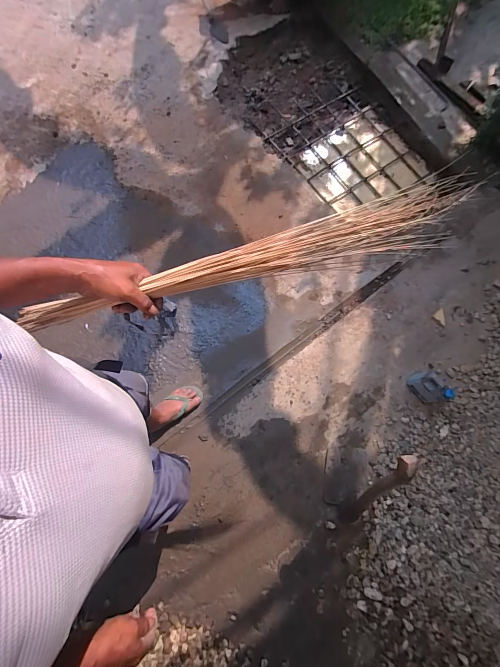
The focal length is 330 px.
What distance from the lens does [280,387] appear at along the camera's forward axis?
54.98 inches

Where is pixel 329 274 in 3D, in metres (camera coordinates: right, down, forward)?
(0.373, -0.277, 1.530)

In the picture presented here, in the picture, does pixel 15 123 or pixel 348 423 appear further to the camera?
pixel 15 123

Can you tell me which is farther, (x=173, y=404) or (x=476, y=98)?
(x=476, y=98)

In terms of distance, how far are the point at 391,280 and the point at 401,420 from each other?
2.078 ft

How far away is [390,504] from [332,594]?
15.34 inches

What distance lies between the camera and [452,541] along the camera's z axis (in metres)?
1.132

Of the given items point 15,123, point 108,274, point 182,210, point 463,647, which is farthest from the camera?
point 15,123

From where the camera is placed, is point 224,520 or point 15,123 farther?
point 15,123

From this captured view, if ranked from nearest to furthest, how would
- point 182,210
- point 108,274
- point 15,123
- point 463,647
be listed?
point 108,274 → point 463,647 → point 182,210 → point 15,123

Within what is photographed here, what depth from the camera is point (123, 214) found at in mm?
1582

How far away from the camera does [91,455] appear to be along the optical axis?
31.6cm

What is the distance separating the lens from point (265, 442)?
1.331m

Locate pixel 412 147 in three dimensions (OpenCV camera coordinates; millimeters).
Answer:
(897, -1026, 1810)

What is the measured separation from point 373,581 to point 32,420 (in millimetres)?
1404

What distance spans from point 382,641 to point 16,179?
2574 millimetres

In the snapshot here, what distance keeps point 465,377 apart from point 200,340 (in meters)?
1.156

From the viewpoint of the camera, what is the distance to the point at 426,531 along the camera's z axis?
46.36 inches

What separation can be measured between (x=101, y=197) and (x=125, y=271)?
54.77 inches

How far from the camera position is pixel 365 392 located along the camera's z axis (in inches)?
54.71

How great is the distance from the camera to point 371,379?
55.20 inches

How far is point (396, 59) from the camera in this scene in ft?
5.942

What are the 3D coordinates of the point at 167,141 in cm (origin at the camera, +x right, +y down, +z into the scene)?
(-42.9, -99.9, 170.2)
